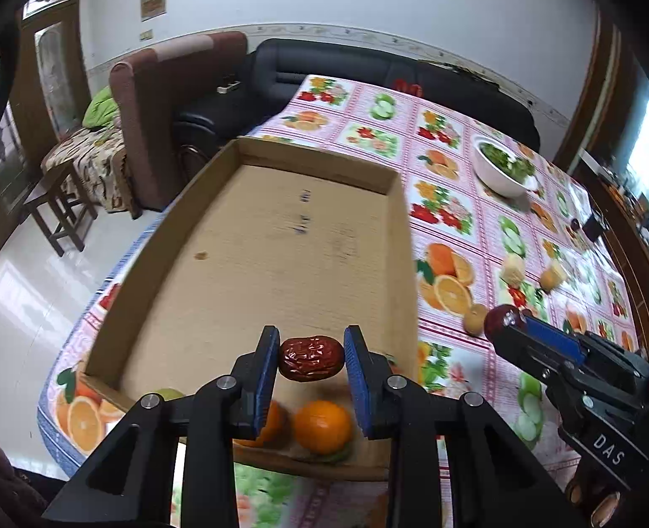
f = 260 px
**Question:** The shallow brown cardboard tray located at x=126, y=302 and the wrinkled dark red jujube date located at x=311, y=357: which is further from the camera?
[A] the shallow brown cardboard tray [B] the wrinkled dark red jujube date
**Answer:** [A] the shallow brown cardboard tray

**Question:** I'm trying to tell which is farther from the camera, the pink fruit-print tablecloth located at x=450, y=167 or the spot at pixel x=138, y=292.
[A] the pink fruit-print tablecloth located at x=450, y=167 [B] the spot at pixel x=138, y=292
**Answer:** [A] the pink fruit-print tablecloth located at x=450, y=167

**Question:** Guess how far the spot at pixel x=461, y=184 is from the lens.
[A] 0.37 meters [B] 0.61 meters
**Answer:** [A] 0.37 meters

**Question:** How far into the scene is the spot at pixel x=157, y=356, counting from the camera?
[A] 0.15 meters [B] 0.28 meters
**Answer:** [A] 0.15 meters

